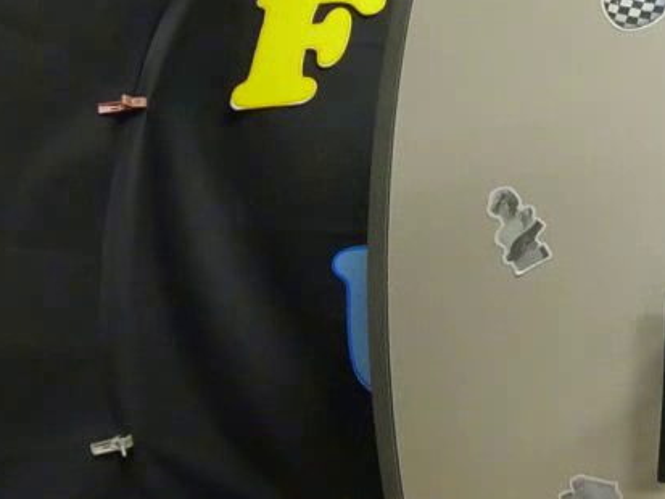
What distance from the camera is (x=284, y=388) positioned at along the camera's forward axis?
37.43 inches

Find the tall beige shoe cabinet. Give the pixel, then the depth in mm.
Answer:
(551, 364), 292 mm

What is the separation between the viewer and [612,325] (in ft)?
0.889

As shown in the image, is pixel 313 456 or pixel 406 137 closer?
pixel 406 137

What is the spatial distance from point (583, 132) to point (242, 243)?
0.766 metres

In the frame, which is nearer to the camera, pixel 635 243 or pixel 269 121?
pixel 635 243

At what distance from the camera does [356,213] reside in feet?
3.044

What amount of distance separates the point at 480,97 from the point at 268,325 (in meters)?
0.726

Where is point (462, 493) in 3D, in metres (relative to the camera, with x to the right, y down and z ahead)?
(0.077, 0.197, 0.324)

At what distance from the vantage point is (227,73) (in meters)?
1.006

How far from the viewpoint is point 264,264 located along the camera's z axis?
3.167 feet

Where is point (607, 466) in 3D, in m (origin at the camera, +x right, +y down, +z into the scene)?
(0.164, 0.162, 0.270)

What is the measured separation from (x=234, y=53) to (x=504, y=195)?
0.879 metres

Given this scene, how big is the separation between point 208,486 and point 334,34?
1.031 metres

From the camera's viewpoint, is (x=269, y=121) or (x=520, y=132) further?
(x=269, y=121)

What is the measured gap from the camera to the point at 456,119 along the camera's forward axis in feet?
1.090

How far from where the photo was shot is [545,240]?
0.971 ft

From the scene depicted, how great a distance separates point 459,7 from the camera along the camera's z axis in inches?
13.40
